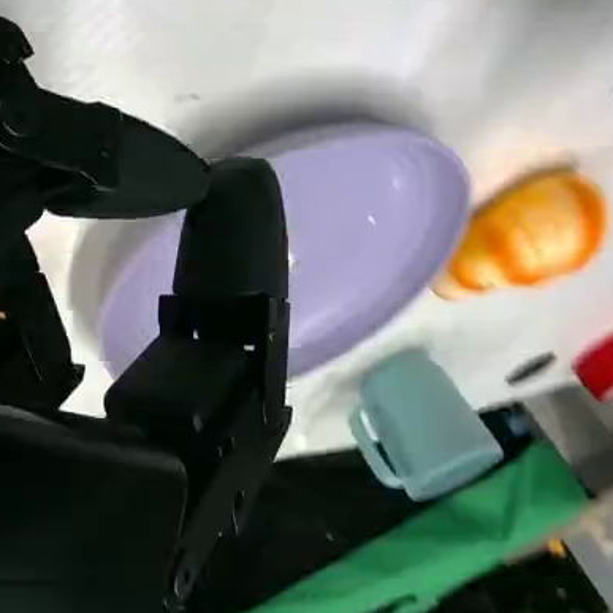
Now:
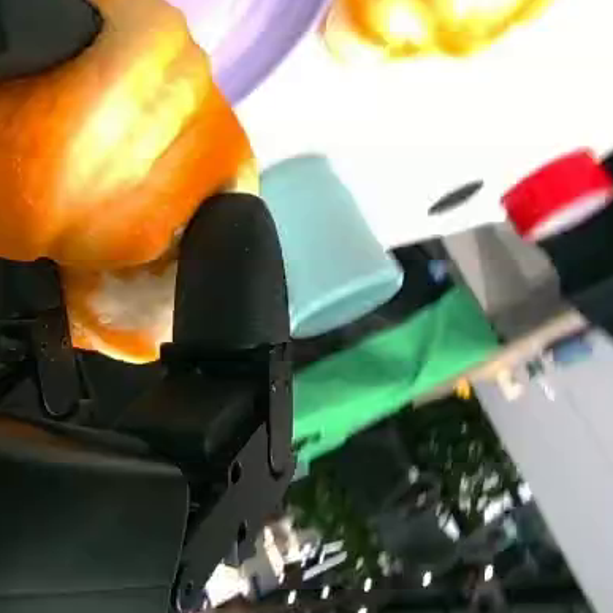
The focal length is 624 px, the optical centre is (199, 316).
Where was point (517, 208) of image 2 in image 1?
[588, 375]
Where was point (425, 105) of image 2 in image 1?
[501, 308]
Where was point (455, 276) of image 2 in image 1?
[536, 433]
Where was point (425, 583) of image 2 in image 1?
out of view
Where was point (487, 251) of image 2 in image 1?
[560, 401]
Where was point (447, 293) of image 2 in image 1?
[530, 448]
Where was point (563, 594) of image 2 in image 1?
out of view
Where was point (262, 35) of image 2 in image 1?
[392, 289]
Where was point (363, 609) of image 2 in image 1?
out of view
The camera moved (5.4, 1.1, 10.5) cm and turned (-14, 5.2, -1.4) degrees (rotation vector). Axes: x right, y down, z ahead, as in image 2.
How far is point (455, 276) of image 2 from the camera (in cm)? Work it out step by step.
In image 1: (536, 433)
Lens distortion: small
With the camera's turn undone = (536, 433) rotated by (14, -5.2, 1.4) degrees = (460, 284)
Disparity in y = 284 - 276 = 8 px, too small to triangulate
Depth by eye: about 107.9 cm
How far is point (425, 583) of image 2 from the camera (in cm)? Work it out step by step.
In image 1: out of view, so can't triangulate
Depth by eye: about 359.1 cm
